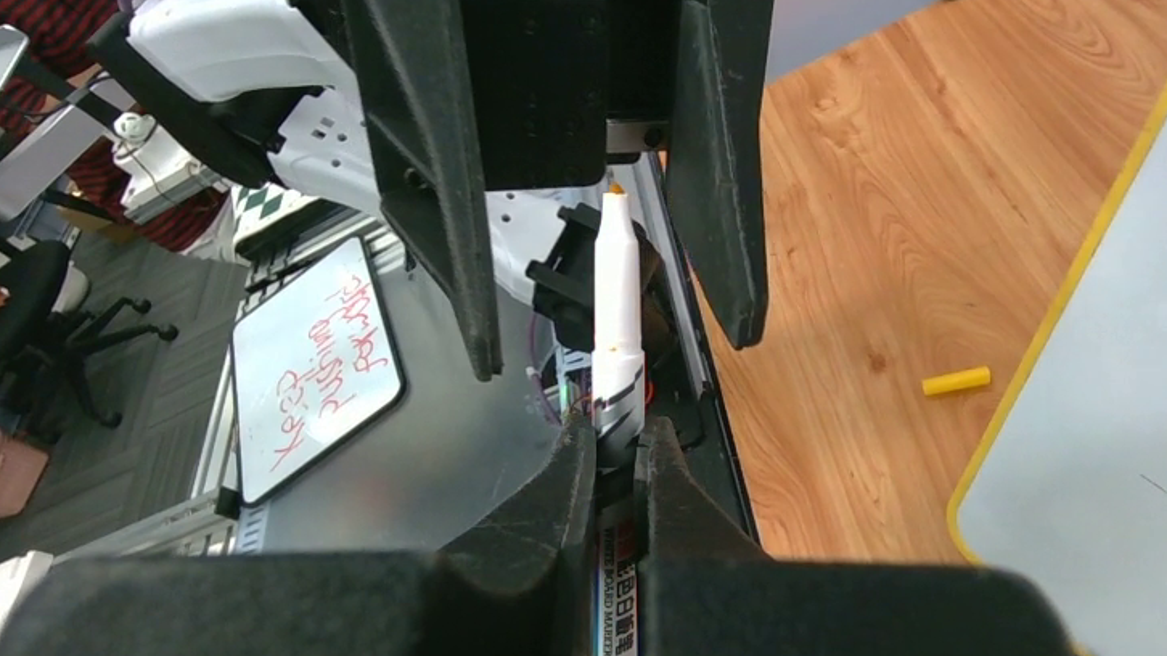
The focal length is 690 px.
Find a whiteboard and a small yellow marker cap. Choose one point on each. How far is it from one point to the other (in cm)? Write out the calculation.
Whiteboard: pixel (317, 369), depth ≈ 74.4 cm
Small yellow marker cap: pixel (965, 378), depth ≈ 44.5 cm
Offset across the image ≈ 56.6 cm
Depth offset = 74.4 - 44.5 = 29.9 cm
Straight-line distance = sqrt(offset across the image^2 + depth offset^2) = sqrt(56.6^2 + 29.9^2) = 64.0 cm
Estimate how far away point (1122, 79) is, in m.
0.521
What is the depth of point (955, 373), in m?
0.449
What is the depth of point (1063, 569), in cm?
33.2
